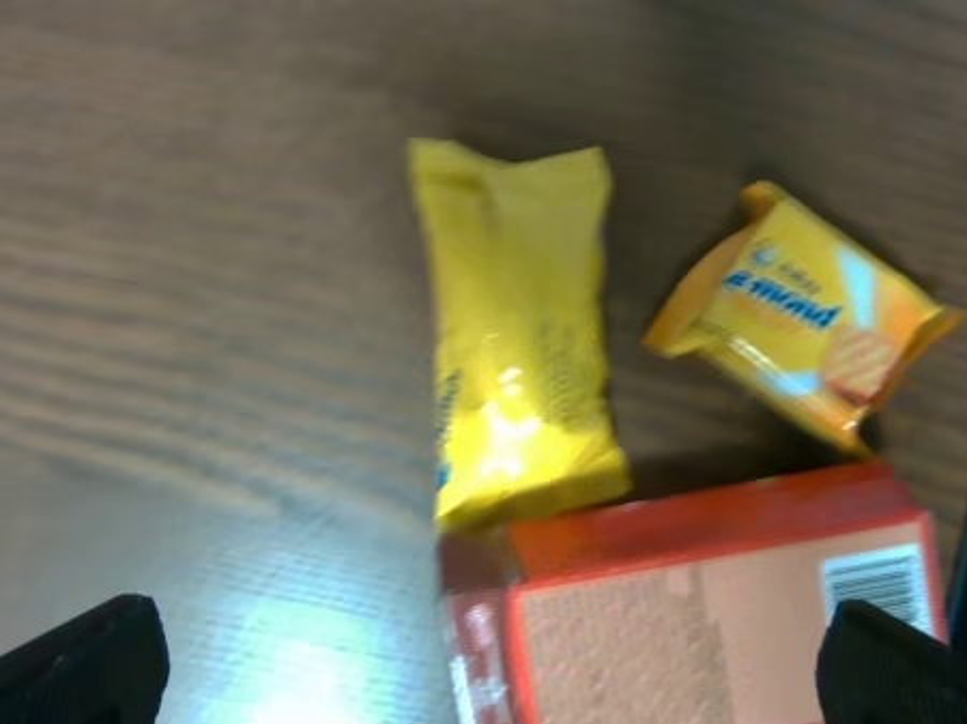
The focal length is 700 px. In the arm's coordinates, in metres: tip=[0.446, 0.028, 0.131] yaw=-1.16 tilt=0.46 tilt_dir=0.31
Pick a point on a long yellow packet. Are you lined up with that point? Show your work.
Long yellow packet: pixel (531, 460)
Going straight down, the gripper lands at: (463, 497)
Offset right in the image ≈ 0.020 m
Offset up in the image ≈ 0.013 m
Image right, in the arm's axes = (cos(yaw), sin(yaw)) = (cos(-1.16), sin(-1.16)) = (0.399, -0.917)
Image up, in the arm's axes = (-sin(yaw), cos(yaw)) = (0.917, 0.399)
Move = offset right × image right + offset up × image up = 0.020 × (0.399, -0.917) + 0.013 × (0.917, 0.399) = (0.020, -0.013) m
Target = tip + move = (0.446, 0.028) + (0.020, -0.013) = (0.466, 0.015) m
Distance to move = √(0.020² + (-0.013)²) = 0.024 m
Lined up (within 0.02 m)? 0.024 ≥ 0.02, so no
